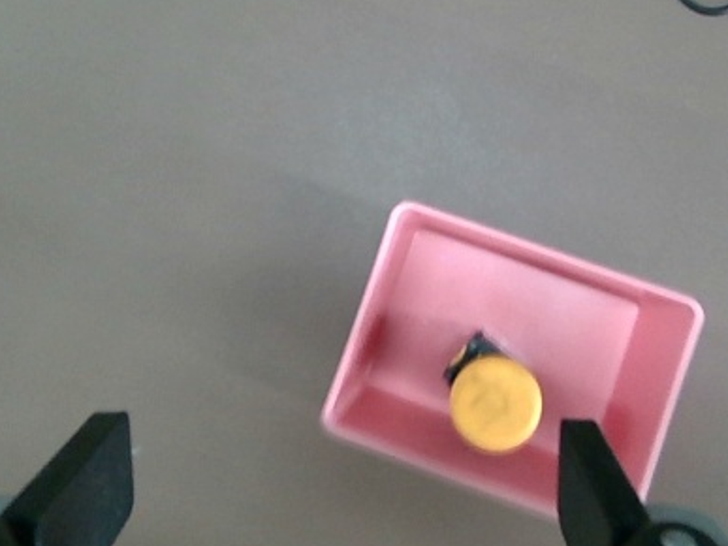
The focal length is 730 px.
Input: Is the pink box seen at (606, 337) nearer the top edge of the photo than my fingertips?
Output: yes
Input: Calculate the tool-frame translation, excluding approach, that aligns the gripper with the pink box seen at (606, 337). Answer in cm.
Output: 12.4 to the right, then 5.6 down
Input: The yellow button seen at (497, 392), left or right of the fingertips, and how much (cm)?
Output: 5.4 to the right
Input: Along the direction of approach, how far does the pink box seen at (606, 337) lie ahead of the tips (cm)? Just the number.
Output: 21.9
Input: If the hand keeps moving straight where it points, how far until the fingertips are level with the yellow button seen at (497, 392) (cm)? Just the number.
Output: 14.3
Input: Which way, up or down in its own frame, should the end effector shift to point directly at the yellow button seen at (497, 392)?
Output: down
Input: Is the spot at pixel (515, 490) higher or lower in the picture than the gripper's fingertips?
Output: lower
